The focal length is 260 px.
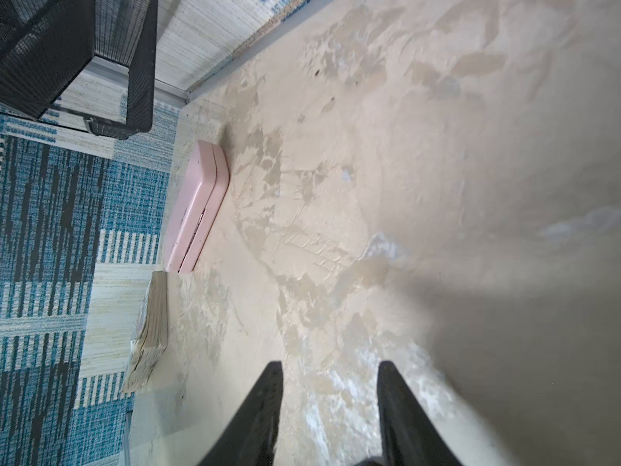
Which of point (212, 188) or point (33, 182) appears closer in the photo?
point (212, 188)

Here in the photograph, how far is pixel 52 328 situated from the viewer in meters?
0.593

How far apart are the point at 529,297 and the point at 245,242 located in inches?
8.39

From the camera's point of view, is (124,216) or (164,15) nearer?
(164,15)

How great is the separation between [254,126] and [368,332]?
213 millimetres

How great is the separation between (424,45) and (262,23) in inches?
9.53

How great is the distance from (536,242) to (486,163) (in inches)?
1.22

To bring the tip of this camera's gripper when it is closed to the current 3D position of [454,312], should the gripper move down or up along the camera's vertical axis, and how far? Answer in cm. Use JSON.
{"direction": "up", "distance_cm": 2.1}

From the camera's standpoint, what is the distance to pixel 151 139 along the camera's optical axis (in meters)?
0.625

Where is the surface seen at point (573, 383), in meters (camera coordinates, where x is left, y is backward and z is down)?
(-0.074, -0.068, 0.040)

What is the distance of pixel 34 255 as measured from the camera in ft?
1.819

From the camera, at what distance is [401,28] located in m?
0.129

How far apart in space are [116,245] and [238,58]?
51.3 centimetres

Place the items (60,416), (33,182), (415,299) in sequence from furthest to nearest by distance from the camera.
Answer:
(60,416) > (33,182) > (415,299)

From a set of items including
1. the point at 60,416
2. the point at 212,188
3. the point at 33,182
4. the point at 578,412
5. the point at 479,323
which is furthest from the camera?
the point at 60,416

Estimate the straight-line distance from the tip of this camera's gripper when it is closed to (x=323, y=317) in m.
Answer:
0.059

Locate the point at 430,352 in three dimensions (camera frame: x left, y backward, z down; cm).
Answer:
(-4.8, -10.2, 4.5)

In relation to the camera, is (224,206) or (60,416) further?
(60,416)

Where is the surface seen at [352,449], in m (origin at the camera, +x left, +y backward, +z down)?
(-0.021, -0.128, 0.099)

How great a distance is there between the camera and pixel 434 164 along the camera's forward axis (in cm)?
10.7

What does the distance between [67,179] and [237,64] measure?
1.543ft

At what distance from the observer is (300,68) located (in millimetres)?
202

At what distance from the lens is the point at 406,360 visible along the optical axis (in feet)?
0.359

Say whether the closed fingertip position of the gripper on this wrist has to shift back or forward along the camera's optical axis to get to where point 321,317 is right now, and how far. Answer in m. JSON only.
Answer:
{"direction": "forward", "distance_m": 0.061}

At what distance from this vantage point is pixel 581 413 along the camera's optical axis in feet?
0.219

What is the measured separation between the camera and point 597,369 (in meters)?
0.065

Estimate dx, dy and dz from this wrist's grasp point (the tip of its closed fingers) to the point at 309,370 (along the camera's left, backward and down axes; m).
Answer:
(0.007, -0.064, 0.028)
